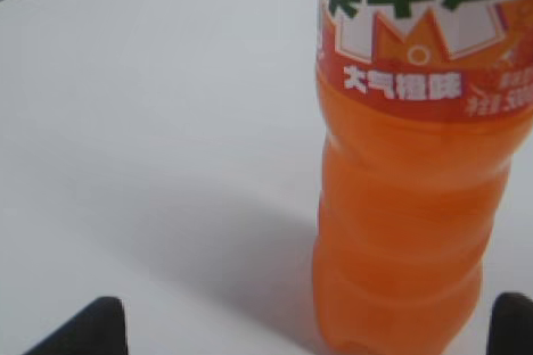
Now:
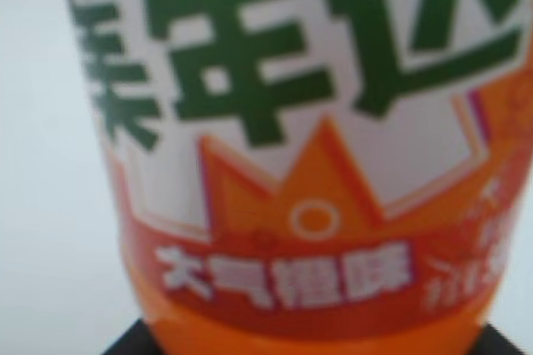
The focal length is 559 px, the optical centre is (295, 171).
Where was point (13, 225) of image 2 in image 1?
[211, 94]
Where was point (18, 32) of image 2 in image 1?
out of view
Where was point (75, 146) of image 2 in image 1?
[254, 45]
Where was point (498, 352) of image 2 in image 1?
on the gripper
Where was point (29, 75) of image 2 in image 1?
out of view
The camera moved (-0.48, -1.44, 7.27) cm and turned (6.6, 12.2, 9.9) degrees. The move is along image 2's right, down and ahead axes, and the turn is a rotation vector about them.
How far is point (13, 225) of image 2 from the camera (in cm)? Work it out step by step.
In image 1: (211, 94)
Lens distortion: small
With the camera's turn undone = (211, 94) rotated by (-6.6, -12.2, -9.9) degrees = (78, 183)
Disparity in x = 78 − 13 = 65 px
Pixels from centre = 78 − 295 = -217 px
Depth = (focal length × move right − pixels from centre × move ahead) ÷ disparity = (559 × (-0.48) − (-217) × 7.27) ÷ 65 = (-268.32 − (-1577.59)) ÷ 65 = 1309.27 ÷ 65 = 20.1 cm
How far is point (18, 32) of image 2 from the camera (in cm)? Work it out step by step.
In image 1: out of view, so can't triangulate
Depth by eye ≈ 36.2 cm
